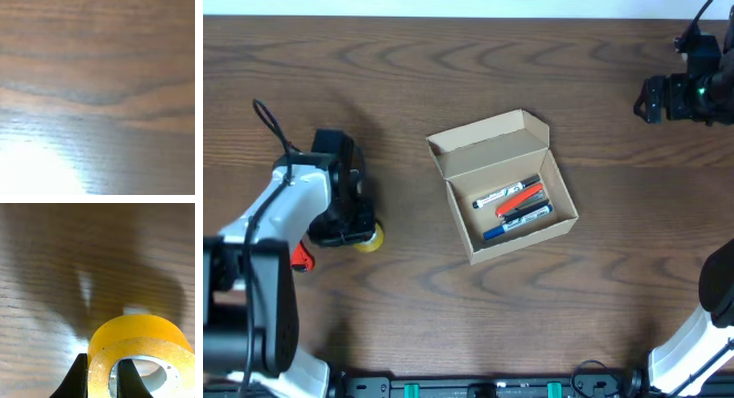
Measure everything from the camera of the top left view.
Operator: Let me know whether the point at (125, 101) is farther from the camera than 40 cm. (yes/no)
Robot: No.
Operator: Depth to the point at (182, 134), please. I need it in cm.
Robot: 27.2 cm.
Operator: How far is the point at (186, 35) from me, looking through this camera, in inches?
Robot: 10.2 in.
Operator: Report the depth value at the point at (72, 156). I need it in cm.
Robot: 28.5 cm.
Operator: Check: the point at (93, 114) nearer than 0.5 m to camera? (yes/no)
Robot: Yes.
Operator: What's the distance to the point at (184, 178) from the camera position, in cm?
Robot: 27.7 cm.
